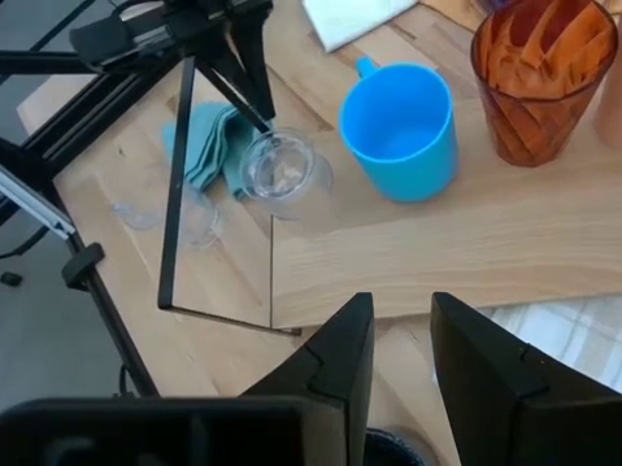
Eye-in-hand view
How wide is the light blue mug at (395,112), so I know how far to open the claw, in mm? Roughly 87 millimeters
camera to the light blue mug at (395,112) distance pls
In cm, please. Roughly 37.1 centimeters
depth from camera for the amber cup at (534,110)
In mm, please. Roughly 274 millimeters
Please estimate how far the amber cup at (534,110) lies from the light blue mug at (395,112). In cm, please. Roughly 13.2 centimeters
